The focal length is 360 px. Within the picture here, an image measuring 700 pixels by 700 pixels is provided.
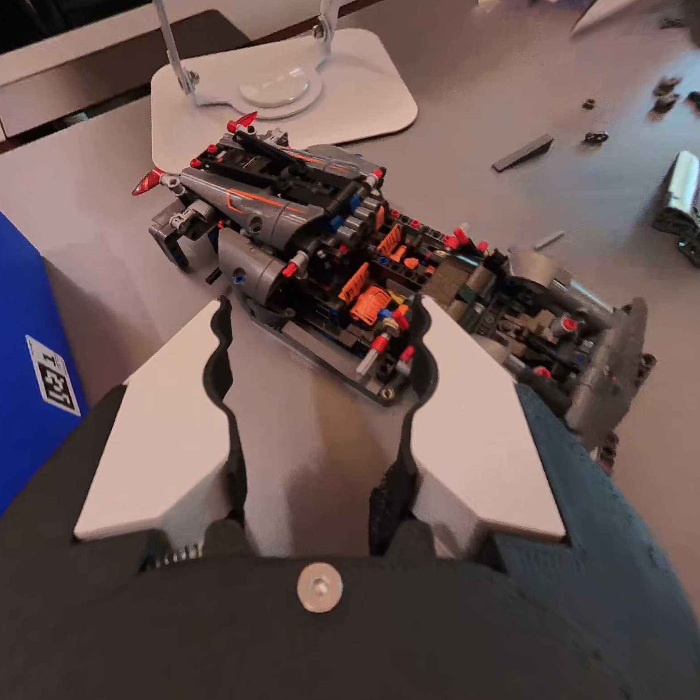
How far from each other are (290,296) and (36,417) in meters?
0.13

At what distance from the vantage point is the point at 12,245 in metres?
0.20

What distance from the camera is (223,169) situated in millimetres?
202

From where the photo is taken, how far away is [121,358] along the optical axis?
213 millimetres

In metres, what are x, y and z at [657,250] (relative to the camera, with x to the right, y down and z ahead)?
(0.195, -0.065, 0.248)

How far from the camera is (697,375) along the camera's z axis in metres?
0.21

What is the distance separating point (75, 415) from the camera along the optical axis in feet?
0.58

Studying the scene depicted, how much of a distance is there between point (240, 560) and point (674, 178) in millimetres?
346

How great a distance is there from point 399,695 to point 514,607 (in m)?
0.02

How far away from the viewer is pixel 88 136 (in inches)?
11.75

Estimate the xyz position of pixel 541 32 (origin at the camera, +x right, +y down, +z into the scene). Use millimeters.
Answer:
(183, -311, 357)

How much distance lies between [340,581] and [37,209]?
35.6 cm

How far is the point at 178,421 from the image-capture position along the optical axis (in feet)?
0.25

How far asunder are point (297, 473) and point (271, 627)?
0.480 feet

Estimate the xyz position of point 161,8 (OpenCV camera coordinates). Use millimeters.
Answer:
(-129, -232, 225)

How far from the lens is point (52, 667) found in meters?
0.04

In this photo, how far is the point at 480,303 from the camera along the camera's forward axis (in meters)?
0.19
